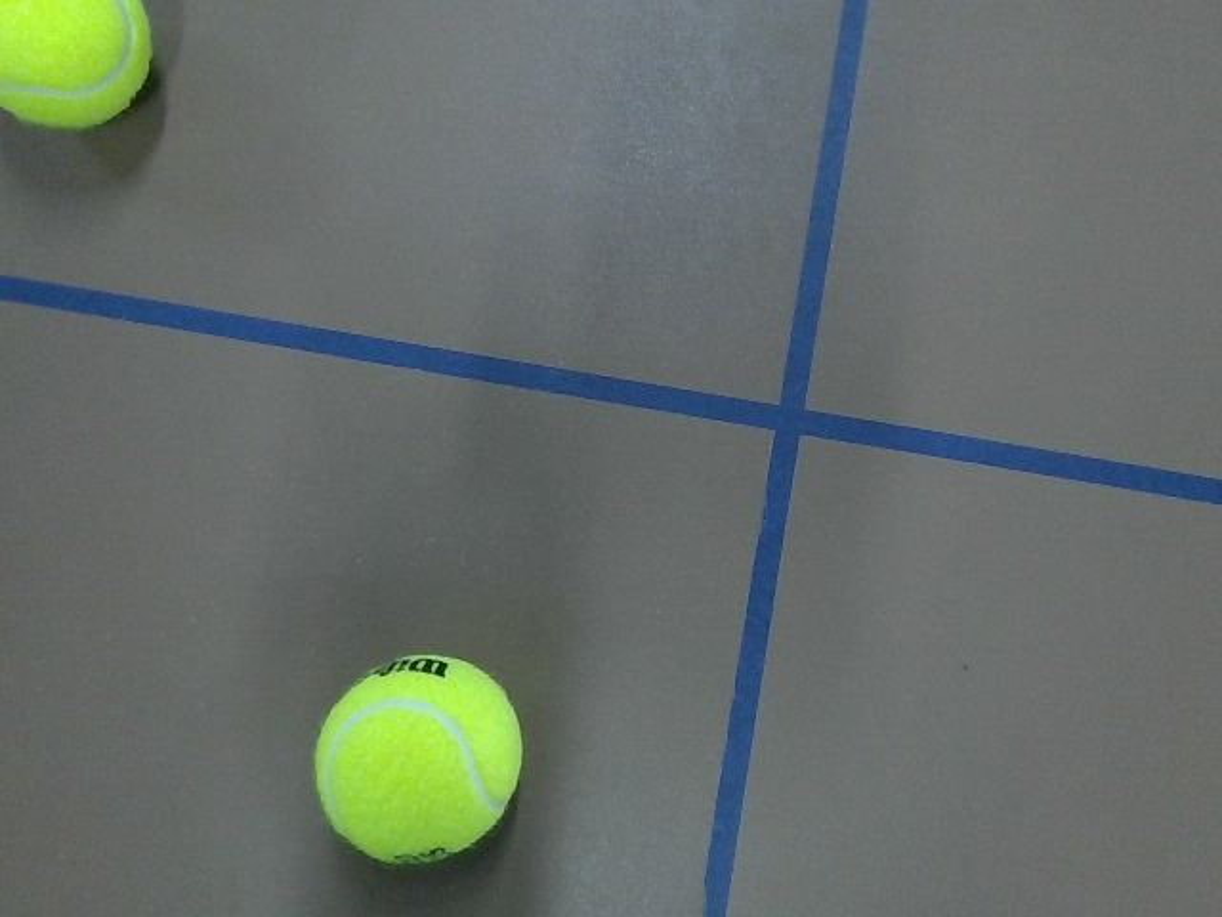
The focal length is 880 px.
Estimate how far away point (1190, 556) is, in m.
0.347
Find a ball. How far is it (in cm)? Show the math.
Position in the image: (417, 755)
Edge pixels: (419, 656), (419, 862)
Apparent span = 862 - 656 = 206 px
Physical span: about 6.5 cm
Depth = focal length * physical span / apparent span = 880 * 6.5 / 206 = 27.8 cm
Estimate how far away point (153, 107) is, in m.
0.361
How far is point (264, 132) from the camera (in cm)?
36.1
